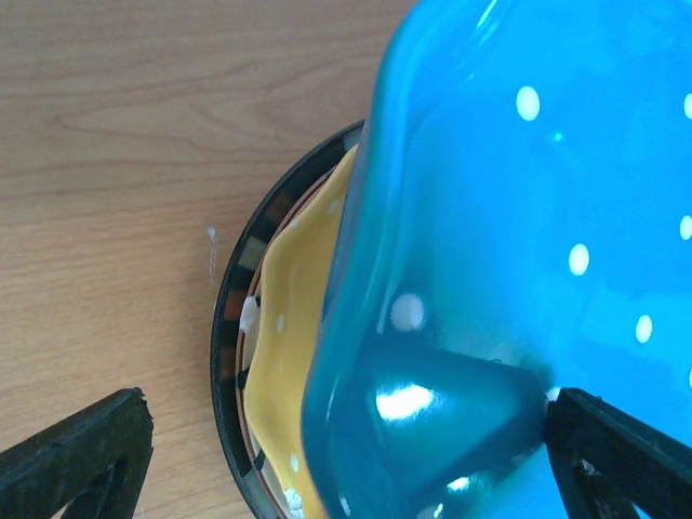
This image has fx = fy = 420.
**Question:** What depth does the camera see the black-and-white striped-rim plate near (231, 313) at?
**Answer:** 160 mm.

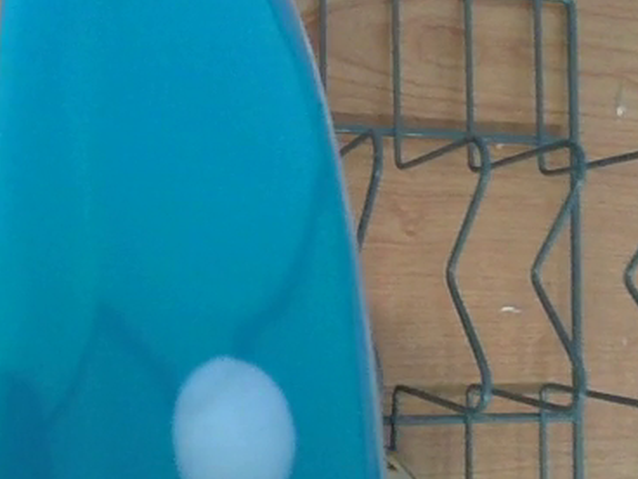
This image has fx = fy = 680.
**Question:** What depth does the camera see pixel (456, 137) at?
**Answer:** 280 mm.

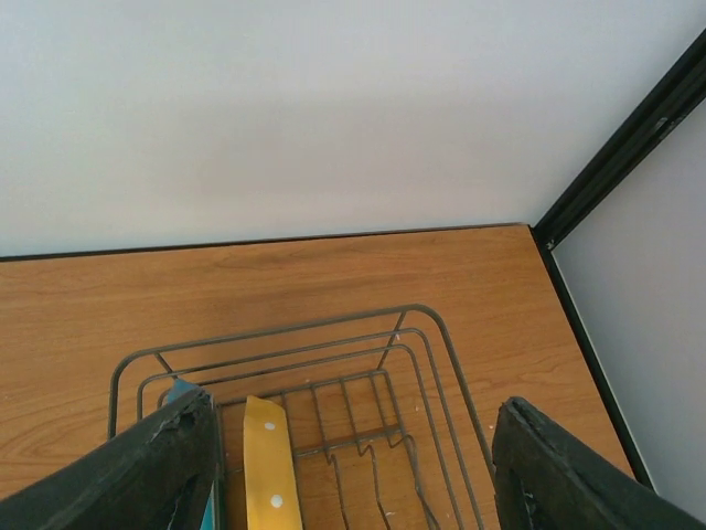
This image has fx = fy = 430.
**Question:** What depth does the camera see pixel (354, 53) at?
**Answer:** 322 mm.

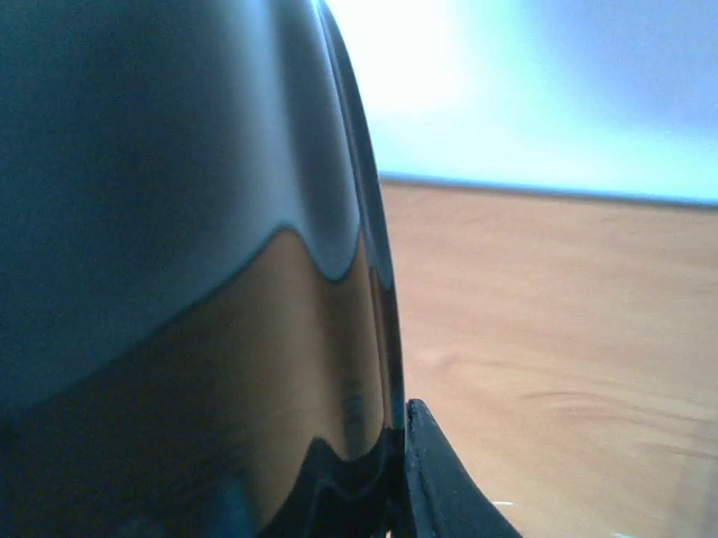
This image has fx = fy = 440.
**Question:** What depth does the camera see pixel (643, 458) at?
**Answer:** 315 mm.

